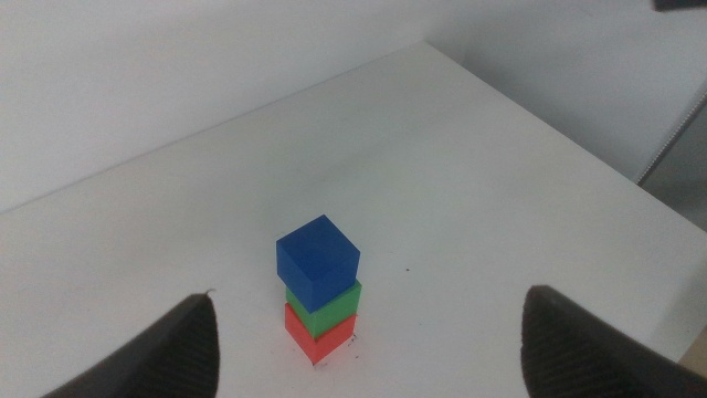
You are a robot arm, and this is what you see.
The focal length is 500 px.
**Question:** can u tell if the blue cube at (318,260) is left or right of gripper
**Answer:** left

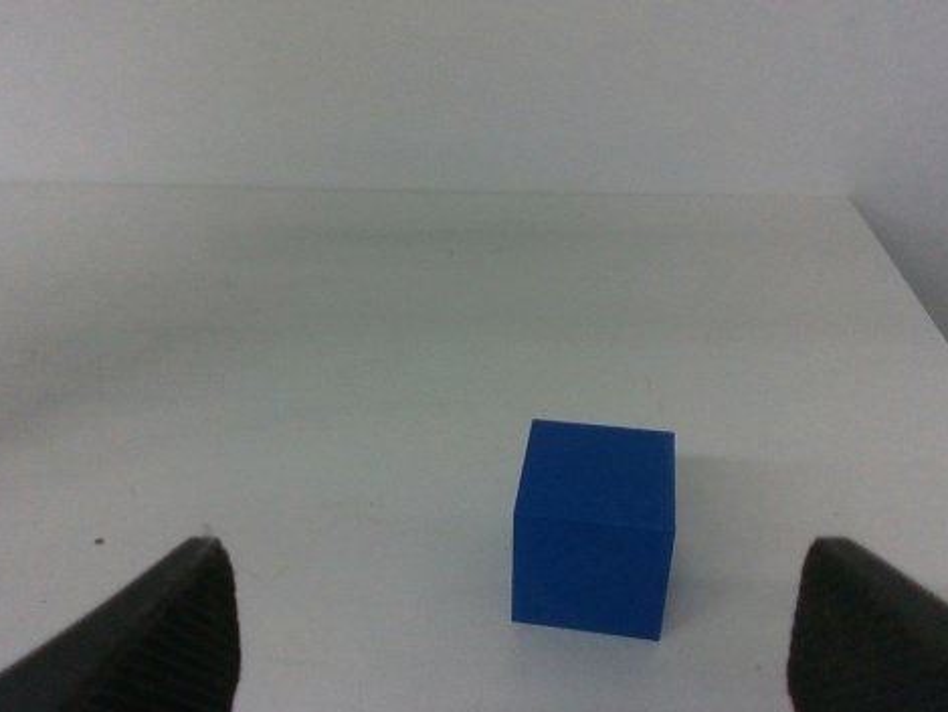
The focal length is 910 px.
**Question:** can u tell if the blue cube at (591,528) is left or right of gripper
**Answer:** right

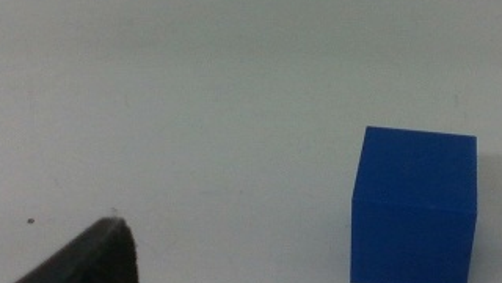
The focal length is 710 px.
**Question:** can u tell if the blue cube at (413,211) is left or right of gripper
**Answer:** right

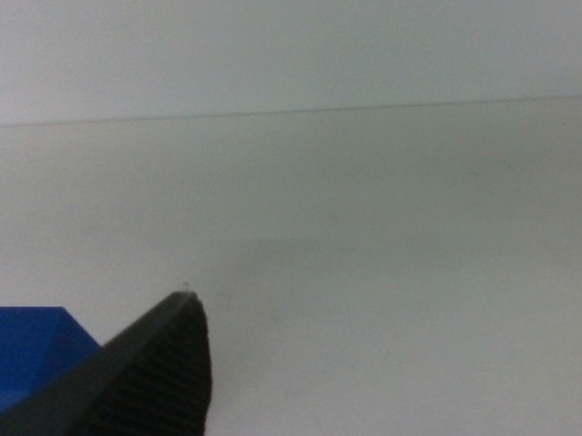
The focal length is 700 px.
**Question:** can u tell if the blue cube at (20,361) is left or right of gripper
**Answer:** left

